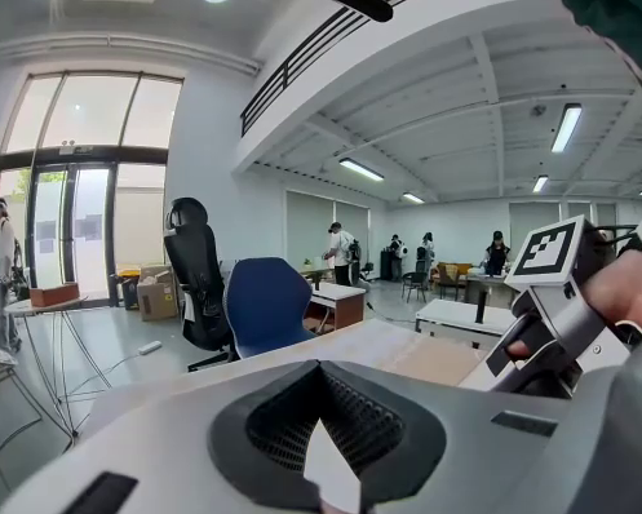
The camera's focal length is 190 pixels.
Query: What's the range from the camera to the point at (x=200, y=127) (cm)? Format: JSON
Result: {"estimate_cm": 286.3}
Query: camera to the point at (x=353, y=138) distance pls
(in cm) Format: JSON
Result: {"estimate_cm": 261.6}
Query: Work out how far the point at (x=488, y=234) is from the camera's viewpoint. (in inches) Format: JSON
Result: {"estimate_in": 176.8}
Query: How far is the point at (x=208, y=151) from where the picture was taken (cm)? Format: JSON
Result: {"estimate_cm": 301.0}
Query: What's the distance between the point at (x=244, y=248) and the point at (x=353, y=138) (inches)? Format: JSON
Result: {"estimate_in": 104.3}
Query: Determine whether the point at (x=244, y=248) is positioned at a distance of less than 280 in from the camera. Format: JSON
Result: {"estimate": true}
